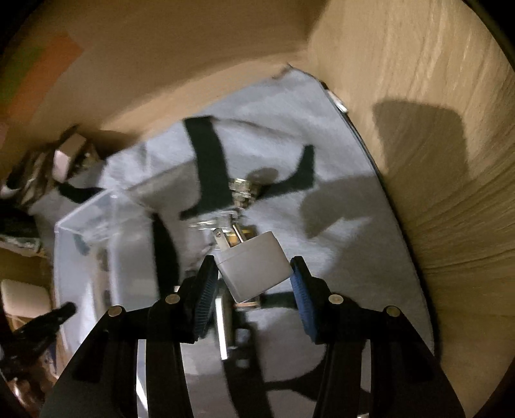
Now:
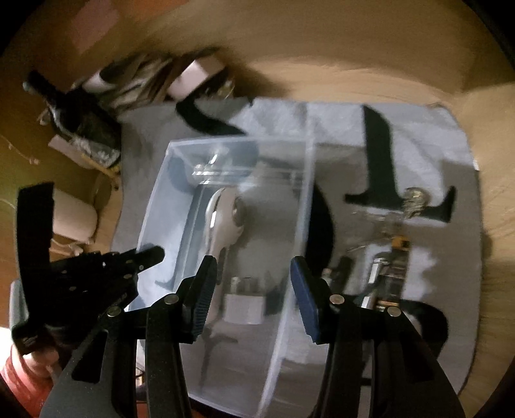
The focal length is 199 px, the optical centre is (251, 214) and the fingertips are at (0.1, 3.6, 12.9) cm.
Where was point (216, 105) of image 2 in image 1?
[83, 176]
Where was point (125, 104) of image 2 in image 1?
[29, 200]
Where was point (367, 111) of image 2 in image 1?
[189, 122]
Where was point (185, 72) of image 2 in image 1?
[56, 159]
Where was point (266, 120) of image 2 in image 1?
[118, 172]
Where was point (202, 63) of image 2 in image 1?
[62, 148]
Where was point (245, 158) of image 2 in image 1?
[109, 213]
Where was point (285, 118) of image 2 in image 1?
[130, 164]
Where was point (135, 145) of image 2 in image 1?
[47, 229]
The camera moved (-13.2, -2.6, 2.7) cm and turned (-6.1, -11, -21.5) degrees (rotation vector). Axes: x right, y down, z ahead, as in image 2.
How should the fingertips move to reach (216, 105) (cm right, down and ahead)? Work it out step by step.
In image 1: (83, 176)
Lens distortion: too large to triangulate
Depth ≈ 23.2 cm
Right of the camera ≈ -4.6 cm
Down from the camera ≈ -14.5 cm
From the fingertips = (right, down, depth) - fingertips = (-4.6, -14.5, 23.2) - (0.1, 3.6, 12.9) = (-4.7, -18.1, 10.3) cm
Would the fingertips close on that exact spot? no
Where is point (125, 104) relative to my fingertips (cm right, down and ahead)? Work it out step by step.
In image 1: (29, 200)
Lens distortion: too large to triangulate
Depth ≈ 20.4 cm
Right of the camera ≈ -17.6 cm
Down from the camera ≈ -15.3 cm
From the fingertips = (right, down, depth) - fingertips = (-17.6, -15.3, 20.4) - (0.1, 3.6, 12.9) = (-17.7, -18.9, 7.5) cm
Would the fingertips close on that exact spot? no
